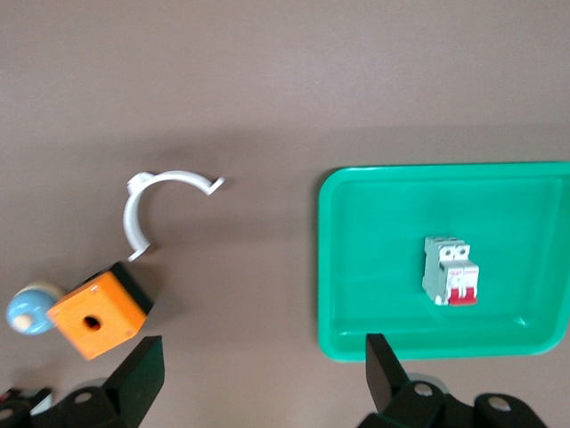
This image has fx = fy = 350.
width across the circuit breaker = 7 cm
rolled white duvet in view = No
